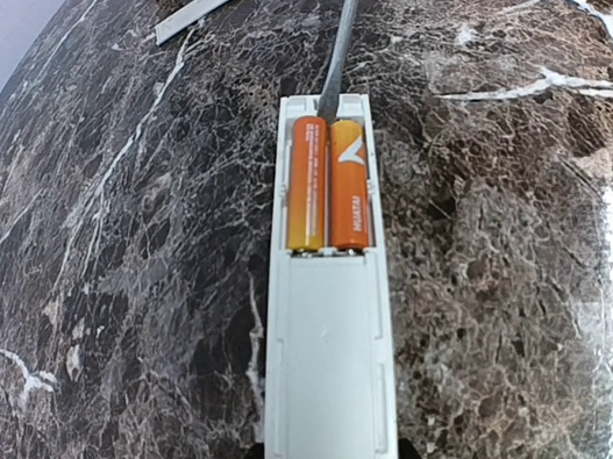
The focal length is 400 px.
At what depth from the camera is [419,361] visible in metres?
0.105

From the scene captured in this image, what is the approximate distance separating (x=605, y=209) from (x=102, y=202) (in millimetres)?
218

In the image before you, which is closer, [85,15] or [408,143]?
[408,143]

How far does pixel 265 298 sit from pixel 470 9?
15.4 cm

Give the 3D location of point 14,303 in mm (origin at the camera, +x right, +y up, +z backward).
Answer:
(-174, -42, -191)

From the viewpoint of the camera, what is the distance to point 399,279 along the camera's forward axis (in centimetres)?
11.7

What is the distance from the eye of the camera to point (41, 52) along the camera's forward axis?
38.1 centimetres

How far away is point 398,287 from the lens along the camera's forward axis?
0.382 ft

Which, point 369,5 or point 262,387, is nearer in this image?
point 262,387

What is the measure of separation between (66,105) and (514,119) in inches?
11.95

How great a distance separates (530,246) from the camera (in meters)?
0.106

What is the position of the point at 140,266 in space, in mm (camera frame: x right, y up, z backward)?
(-71, -15, -160)

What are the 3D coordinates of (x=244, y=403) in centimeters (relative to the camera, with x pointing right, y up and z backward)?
(-2.0, -5.6, -11.9)

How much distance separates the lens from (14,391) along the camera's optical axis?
0.539 feet

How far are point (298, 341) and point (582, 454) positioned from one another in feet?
0.274

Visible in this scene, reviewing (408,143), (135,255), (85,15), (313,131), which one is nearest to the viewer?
(313,131)

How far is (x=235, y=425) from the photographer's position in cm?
11.6

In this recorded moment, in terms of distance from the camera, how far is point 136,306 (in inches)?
5.99

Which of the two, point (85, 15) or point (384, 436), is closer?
point (384, 436)

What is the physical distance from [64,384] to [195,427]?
8.0cm

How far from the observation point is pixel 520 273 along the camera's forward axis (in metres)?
0.104

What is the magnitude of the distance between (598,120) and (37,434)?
10.84 inches

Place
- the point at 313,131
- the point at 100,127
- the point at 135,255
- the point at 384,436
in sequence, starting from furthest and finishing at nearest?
the point at 100,127
the point at 135,255
the point at 313,131
the point at 384,436
